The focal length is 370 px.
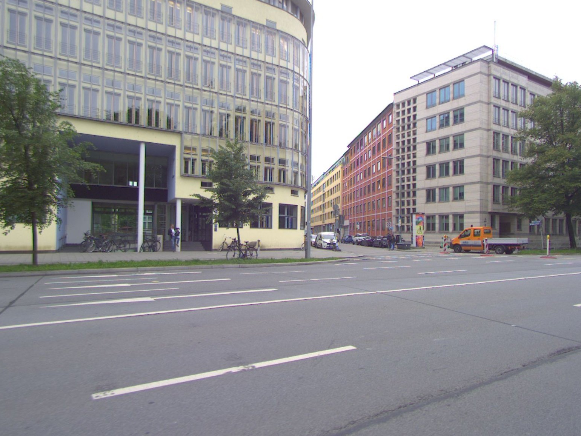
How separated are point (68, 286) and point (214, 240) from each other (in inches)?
717

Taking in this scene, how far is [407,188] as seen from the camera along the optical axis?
172ft

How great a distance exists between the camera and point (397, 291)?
8.33 meters

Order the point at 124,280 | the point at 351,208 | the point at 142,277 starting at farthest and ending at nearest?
the point at 351,208
the point at 142,277
the point at 124,280

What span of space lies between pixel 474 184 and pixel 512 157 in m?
7.80

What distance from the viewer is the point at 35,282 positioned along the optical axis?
8.56m

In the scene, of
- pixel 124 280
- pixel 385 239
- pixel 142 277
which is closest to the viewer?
pixel 124 280

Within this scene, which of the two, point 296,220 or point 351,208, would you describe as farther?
point 351,208

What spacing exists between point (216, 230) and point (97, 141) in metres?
10.0

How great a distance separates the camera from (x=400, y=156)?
53.9 metres

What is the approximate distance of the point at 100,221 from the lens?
28.4 metres

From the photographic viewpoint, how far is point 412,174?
51997 mm

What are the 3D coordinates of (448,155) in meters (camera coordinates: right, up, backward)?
(19.51, 7.40, -47.30)

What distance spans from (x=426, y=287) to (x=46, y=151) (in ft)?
42.5

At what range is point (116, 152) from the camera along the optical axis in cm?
2732

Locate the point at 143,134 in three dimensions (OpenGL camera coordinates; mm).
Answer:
(-9563, 5151, -23633)

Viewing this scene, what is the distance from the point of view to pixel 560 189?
128 ft

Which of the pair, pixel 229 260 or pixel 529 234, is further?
pixel 529 234

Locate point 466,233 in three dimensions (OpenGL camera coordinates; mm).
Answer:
(16075, -1341, -34957)

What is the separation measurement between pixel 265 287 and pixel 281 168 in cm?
2216

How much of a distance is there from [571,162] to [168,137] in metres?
37.0

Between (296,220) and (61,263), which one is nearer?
(61,263)

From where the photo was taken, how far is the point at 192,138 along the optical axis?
25.5m
